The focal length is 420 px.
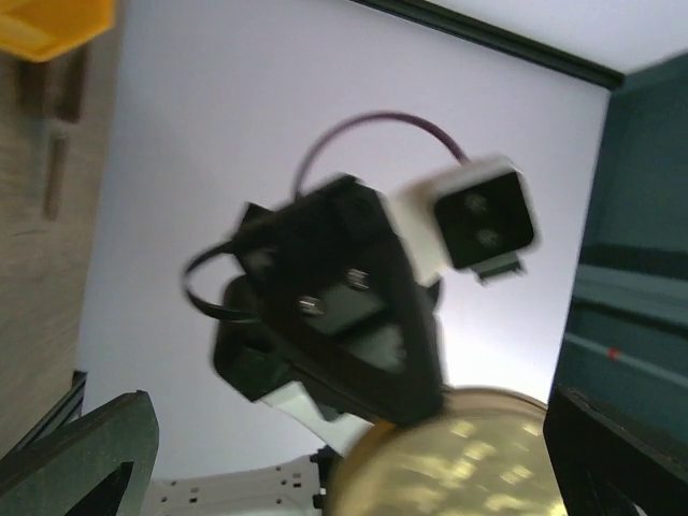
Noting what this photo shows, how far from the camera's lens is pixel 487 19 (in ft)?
2.536

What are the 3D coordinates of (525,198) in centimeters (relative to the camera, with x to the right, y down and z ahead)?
(7.8, -2.8, 18.5)

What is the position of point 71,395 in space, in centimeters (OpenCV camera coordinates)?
(-42.3, 20.4, 63.7)

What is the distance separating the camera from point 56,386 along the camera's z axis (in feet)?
1.871

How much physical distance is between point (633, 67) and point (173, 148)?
0.902 metres

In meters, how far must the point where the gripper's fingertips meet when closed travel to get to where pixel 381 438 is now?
0.029

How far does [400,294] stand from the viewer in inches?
5.87

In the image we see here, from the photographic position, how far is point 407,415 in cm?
11.5

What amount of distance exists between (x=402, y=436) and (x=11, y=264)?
451mm

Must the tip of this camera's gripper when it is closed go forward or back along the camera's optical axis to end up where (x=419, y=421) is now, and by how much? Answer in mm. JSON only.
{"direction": "forward", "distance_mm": 20}

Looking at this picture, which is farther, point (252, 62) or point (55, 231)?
point (252, 62)

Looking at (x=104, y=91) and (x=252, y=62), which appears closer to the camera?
(x=104, y=91)

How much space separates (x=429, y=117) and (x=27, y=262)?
671 mm

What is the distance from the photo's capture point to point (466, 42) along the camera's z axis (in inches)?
31.63

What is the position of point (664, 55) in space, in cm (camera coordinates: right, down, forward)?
(59.8, -39.0, 78.8)

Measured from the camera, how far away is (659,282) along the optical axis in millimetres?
2378

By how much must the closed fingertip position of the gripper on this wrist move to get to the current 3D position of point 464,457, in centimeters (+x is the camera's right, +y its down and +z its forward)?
(3.2, 1.9, 2.1)

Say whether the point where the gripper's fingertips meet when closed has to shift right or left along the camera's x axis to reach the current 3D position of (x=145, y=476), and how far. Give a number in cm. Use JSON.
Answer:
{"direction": "left", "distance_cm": 4.5}

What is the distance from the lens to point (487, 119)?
0.830 meters

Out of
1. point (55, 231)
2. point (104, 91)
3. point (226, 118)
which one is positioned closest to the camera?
point (55, 231)

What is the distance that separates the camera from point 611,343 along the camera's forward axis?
2.559m

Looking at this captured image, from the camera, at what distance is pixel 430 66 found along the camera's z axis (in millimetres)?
791

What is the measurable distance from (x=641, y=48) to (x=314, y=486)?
3.034 ft

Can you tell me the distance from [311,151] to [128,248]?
349 millimetres

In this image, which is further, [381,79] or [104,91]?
[381,79]

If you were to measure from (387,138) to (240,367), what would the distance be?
2.019 ft

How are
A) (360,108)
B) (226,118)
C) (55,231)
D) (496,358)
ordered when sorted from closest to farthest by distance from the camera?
(55,231)
(226,118)
(360,108)
(496,358)
